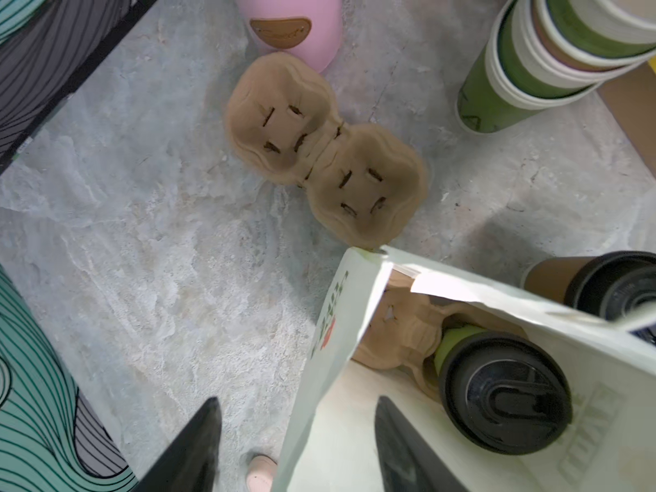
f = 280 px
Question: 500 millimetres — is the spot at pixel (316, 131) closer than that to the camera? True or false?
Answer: true

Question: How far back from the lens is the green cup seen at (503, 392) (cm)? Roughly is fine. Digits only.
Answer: 22

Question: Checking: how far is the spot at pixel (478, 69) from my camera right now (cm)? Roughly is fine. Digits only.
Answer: 26

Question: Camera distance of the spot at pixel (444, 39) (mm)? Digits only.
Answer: 337

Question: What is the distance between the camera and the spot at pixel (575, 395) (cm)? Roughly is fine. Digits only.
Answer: 24

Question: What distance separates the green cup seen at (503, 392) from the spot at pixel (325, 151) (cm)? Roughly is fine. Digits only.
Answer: 24

